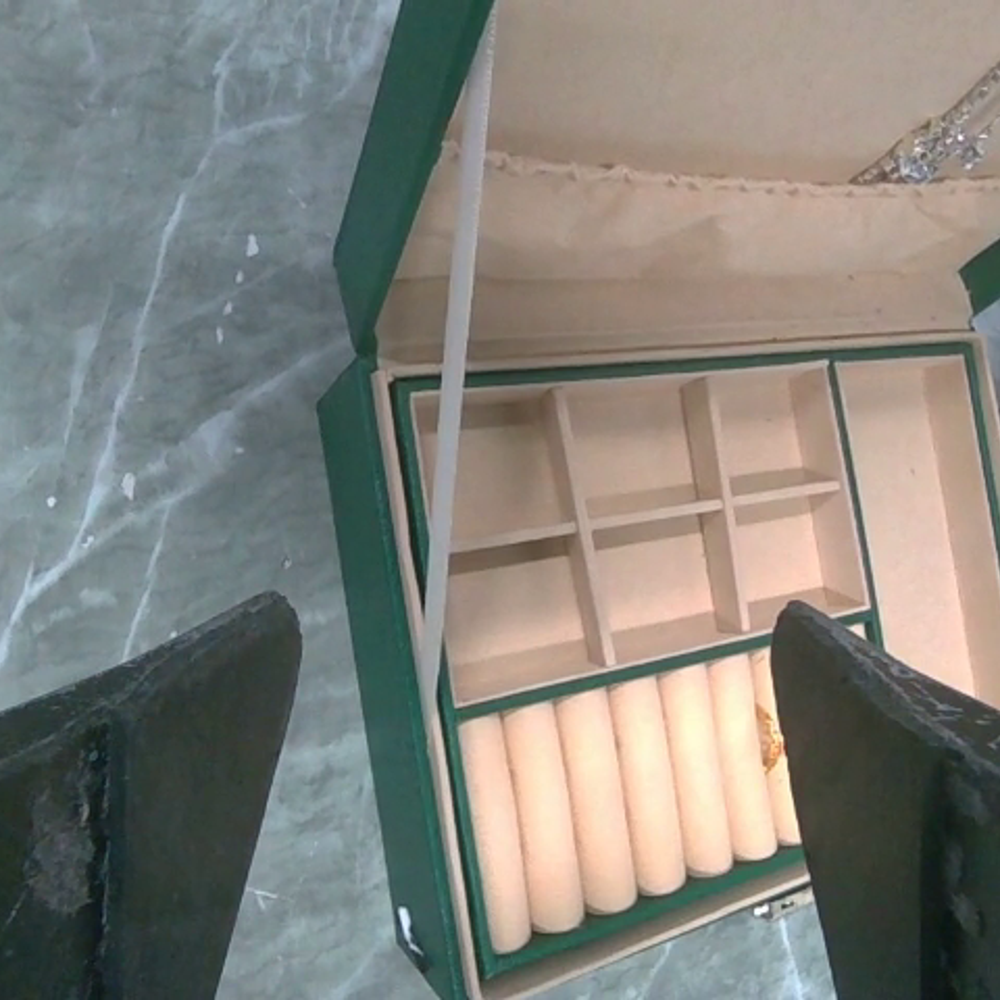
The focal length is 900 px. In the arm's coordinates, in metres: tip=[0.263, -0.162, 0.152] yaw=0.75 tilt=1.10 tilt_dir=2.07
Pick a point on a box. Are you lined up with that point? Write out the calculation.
Box: pixel (363, 519)
Going straight down, the gripper lands at: (384, 621)
Gap right in the image ≈ -0.003 m
Gap up in the image ≈ 0.029 m
Image right, in the arm's axes = (cos(yaw), sin(yaw)) = (cos(0.75), sin(0.75)) = (0.732, 0.682)
Image up, in the arm's axes = (-sin(yaw), cos(yaw)) = (-0.682, 0.732)
Move = gap right × image right + gap up × image up = -0.003 × (0.732, 0.682) + 0.029 × (-0.682, 0.732) = (-0.022, 0.019) m
New position = tip + move = (0.263, -0.162) + (-0.022, 0.019) = (0.241, -0.143) m
Length of the move = √((-0.022)² + 0.019²) = 0.029 m
Lined up (within 0.02 m)? 0.029 ≥ 0.02, so no
